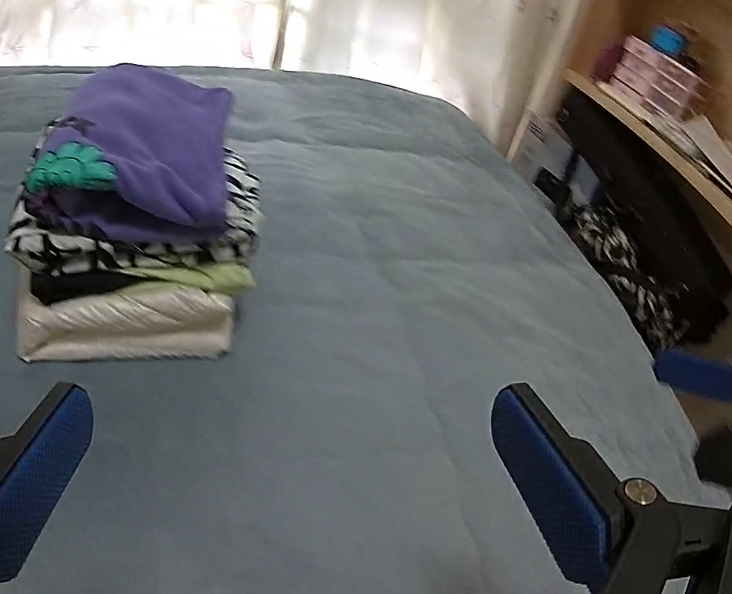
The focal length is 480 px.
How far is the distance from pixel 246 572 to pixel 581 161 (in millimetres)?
1301

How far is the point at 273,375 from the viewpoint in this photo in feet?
1.88

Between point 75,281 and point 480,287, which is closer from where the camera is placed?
point 75,281

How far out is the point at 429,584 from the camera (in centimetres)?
44.3

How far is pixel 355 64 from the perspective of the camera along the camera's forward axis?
1.22 meters

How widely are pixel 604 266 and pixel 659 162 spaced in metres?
0.35

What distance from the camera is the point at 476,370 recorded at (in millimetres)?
688

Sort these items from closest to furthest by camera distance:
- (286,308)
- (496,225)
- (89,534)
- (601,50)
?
(89,534)
(286,308)
(496,225)
(601,50)

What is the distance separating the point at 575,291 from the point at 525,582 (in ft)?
1.99

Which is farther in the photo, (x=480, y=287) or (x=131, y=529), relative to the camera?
(x=480, y=287)

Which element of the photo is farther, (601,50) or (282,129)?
(601,50)

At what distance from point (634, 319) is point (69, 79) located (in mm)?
1572

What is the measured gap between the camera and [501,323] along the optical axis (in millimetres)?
777

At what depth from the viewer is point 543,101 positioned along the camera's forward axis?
1337 mm

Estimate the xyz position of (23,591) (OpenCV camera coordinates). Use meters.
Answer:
(-0.292, 0.285, 0.289)

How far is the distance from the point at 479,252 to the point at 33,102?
102.6cm

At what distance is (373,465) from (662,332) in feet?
3.00

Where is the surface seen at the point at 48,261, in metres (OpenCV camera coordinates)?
(-0.324, -0.032, 0.410)

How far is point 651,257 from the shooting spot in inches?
42.07

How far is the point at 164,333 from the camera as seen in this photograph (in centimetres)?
50.1

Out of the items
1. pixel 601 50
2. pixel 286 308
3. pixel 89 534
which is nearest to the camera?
pixel 89 534

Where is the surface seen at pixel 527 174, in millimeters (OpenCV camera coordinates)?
(536, -381, 1454)

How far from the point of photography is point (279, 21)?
107.5 cm
